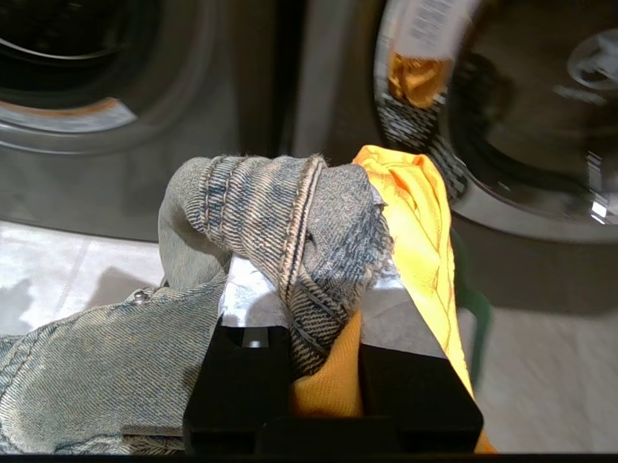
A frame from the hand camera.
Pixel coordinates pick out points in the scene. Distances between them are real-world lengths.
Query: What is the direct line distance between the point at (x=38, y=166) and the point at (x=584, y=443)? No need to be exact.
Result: The distance is about 109 centimetres.
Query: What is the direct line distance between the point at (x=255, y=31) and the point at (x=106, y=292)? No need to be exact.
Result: The distance is about 61 centimetres.
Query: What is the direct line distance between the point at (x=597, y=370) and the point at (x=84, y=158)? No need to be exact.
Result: The distance is about 104 centimetres.
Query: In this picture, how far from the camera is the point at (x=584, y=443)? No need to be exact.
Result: That's 81 centimetres.
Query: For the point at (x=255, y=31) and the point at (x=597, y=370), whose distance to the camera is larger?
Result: The point at (x=597, y=370), by depth.
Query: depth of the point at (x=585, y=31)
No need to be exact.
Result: Maybe 35 centimetres.
